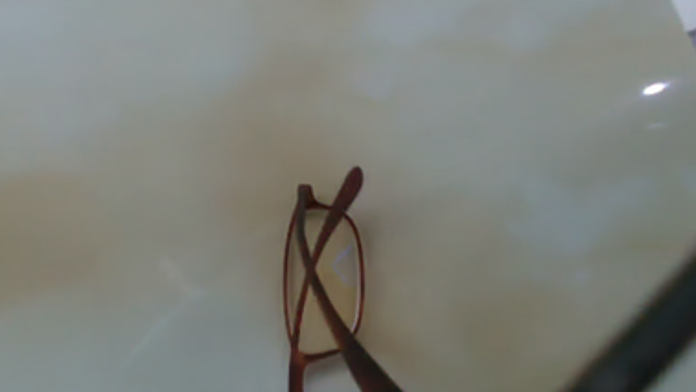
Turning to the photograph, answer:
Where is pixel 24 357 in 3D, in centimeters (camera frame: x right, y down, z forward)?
(-10.9, 5.5, 27.6)

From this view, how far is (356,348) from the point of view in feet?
0.921

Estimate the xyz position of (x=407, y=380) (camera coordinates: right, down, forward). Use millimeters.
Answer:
(20, 62, 281)

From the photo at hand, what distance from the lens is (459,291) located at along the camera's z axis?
282mm

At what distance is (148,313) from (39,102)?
80 mm

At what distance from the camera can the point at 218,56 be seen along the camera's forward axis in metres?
0.280

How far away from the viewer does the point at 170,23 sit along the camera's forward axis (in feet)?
0.917

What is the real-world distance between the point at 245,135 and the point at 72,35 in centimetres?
6.7

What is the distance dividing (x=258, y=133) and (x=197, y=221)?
36mm

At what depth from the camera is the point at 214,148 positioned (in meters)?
0.280

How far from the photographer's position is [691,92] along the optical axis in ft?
0.942

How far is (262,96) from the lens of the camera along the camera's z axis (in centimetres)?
28.1

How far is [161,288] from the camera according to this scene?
27.8 centimetres

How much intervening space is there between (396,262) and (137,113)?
0.101 metres

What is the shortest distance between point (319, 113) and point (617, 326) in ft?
0.404

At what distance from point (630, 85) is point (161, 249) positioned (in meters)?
0.167

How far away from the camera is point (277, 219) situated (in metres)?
0.280

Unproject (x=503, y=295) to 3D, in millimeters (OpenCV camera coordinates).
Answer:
(52, 34, 283)
